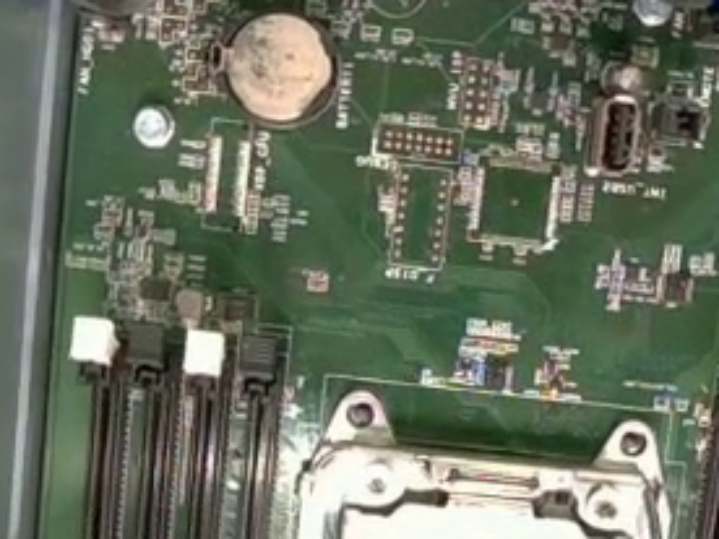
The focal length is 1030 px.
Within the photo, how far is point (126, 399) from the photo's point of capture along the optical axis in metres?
0.210

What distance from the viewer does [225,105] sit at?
0.678 ft

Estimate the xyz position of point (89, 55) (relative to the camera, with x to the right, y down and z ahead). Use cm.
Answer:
(-5.2, -4.2, 20.8)

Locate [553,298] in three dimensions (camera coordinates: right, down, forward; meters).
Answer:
(0.039, 0.006, 0.205)

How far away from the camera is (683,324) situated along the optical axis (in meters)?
0.204

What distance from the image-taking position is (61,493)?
0.216 m

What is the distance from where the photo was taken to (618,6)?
0.651ft

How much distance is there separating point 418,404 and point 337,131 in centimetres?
5.7

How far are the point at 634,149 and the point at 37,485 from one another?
5.39 inches

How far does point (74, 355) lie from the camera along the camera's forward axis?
0.641 ft

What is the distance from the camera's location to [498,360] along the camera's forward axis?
20.7cm

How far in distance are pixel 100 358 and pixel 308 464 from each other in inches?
1.83

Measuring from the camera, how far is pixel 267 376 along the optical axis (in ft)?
0.636

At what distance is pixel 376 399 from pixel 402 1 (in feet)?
0.260

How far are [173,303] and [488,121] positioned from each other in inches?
2.85

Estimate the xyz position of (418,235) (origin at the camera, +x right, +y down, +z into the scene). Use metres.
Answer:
(0.012, -0.007, 0.206)

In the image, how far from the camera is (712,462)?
8.01 inches

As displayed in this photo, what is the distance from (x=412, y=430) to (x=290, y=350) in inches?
1.17
